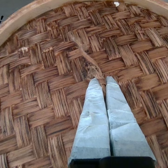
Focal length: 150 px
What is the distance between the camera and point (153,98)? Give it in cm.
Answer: Roughly 14.1 cm from the viewpoint.
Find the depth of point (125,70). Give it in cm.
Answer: About 15.4 cm from the camera.
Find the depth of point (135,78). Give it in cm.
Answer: Looks like 15.0 cm.
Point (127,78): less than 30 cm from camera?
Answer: Yes.
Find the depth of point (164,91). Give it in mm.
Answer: I'd estimate 143 mm.
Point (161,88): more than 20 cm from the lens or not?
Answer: No.
